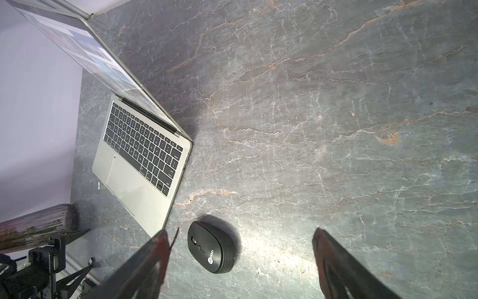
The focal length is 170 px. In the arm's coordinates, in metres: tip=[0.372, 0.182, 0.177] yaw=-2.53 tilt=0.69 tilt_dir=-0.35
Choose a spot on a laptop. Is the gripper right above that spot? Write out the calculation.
Laptop: pixel (140, 161)
Spot straight below the gripper: (289, 192)
Gap right in the picture ~ -0.333 m
Gap up in the picture ~ 0.041 m
Picture right, in the arm's axes = (cos(yaw), sin(yaw)) = (cos(-2.53), sin(-2.53)) = (-0.819, -0.574)
Picture up, in the arm's axes = (-sin(yaw), cos(yaw)) = (0.574, -0.819)
Move = gap right * picture right + gap up * picture up = -0.333 * (-0.819, -0.574) + 0.041 * (0.574, -0.819) = (0.296, 0.158) m
New position = tip + move = (0.372, 0.182) + (0.296, 0.158) = (0.668, 0.340) m
Distance to move = sqrt(0.296**2 + 0.158**2) = 0.336 m
Lined up (within 0.02 m)? 0.336 >= 0.02, so no
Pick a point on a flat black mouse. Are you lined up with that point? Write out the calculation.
Flat black mouse: pixel (212, 247)
Spot straight below the gripper: (289, 192)
Gap right in the picture ~ -0.115 m
Gap up in the picture ~ -0.084 m
Picture right, in the arm's axes = (cos(yaw), sin(yaw)) = (cos(-2.53), sin(-2.53)) = (-0.819, -0.574)
Picture up, in the arm's axes = (-sin(yaw), cos(yaw)) = (0.574, -0.819)
Move = gap right * picture right + gap up * picture up = -0.115 * (-0.819, -0.574) + (-0.084) * (0.574, -0.819) = (0.046, 0.135) m
New position = tip + move = (0.372, 0.182) + (0.046, 0.135) = (0.418, 0.317) m
Distance to move = sqrt(0.046**2 + 0.135**2) = 0.143 m
Lined up (within 0.02 m)? 0.143 >= 0.02, so no
